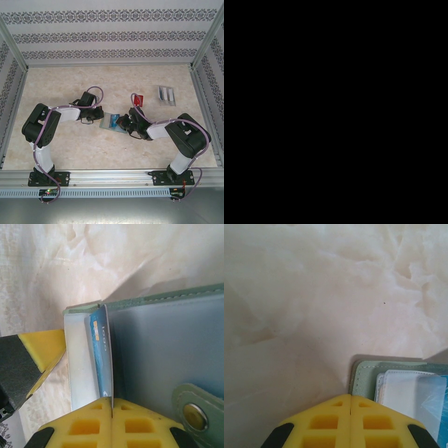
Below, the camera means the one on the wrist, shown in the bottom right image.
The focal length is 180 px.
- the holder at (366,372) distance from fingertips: 2 centimetres
